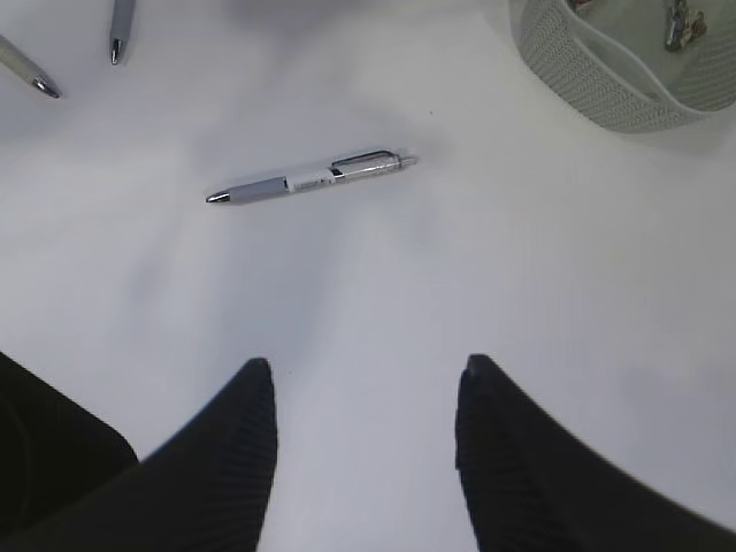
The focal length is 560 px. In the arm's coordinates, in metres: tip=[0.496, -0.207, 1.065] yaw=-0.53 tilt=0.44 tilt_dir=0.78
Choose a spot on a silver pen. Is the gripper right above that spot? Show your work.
Silver pen: pixel (376, 163)
Going straight down, the gripper lands at: (310, 290)
Offset right in the picture ≈ 0.047 m
Offset up in the picture ≈ 0.089 m
Picture right, in the arm's axes = (cos(yaw), sin(yaw)) = (cos(-0.53), sin(-0.53)) = (0.863, -0.506)
Picture up, in the arm's axes = (-sin(yaw), cos(yaw)) = (0.506, 0.863)
Move = offset right × picture right + offset up × picture up = 0.047 × (0.863, -0.506) + 0.089 × (0.506, 0.863) = (0.086, 0.053) m
Goal = tip + move = (0.496, -0.207) + (0.086, 0.053) = (0.582, -0.154) m
Length of the move = √(0.086² + 0.053²) = 0.101 m
Lined up (within 0.02 m)? 0.101 ≥ 0.02, so no
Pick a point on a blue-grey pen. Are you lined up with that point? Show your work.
Blue-grey pen: pixel (127, 20)
Going straight down, the gripper lands at: (310, 290)
Offset right in the picture ≈ -0.123 m
Offset up in the picture ≈ 0.186 m
Picture right, in the arm's axes = (cos(yaw), sin(yaw)) = (cos(-0.53), sin(-0.53)) = (0.863, -0.506)
Picture up, in the arm's axes = (-sin(yaw), cos(yaw)) = (0.506, 0.863)
Move = offset right × picture right + offset up × picture up = -0.123 × (0.863, -0.506) + 0.186 × (0.506, 0.863) = (-0.012, 0.223) m
Goal = tip + move = (0.496, -0.207) + (-0.012, 0.223) = (0.484, 0.016) m
Length of the move = √((-0.012)² + 0.223²) = 0.223 m
Lined up (within 0.02 m)? 0.223 ≥ 0.02, so no
